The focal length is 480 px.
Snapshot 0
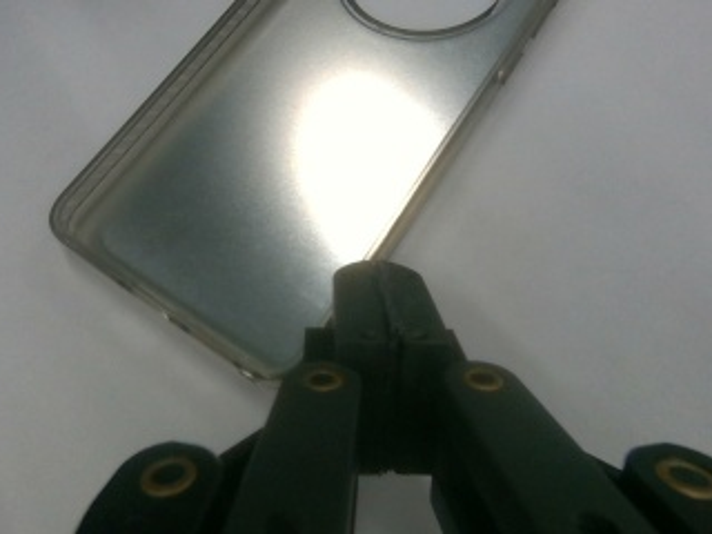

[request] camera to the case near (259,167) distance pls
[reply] About 5.2 inches
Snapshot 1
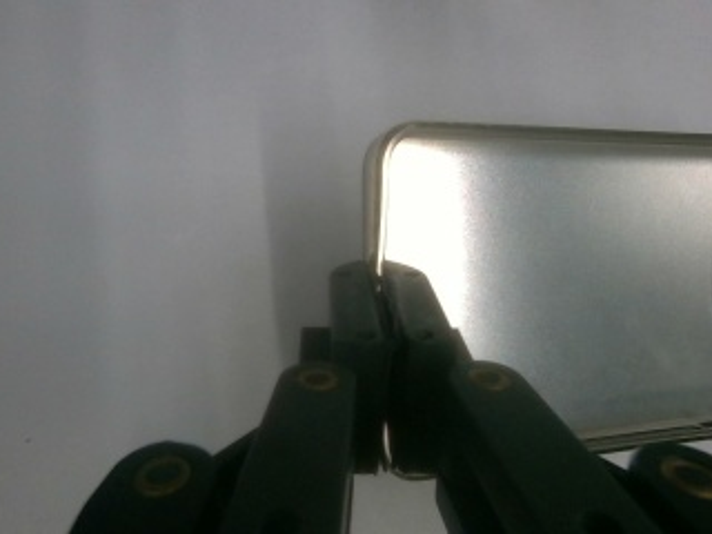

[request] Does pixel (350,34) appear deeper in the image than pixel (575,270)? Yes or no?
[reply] Yes
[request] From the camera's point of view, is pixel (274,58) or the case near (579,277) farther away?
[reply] Pixel (274,58)
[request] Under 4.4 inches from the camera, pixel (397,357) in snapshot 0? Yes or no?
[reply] Yes
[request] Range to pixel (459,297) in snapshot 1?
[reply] About 4.5 inches
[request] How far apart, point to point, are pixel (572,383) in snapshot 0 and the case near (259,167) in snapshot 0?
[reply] About 3.7 inches
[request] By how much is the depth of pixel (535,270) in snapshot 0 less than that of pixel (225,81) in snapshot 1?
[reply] 0.8 inches
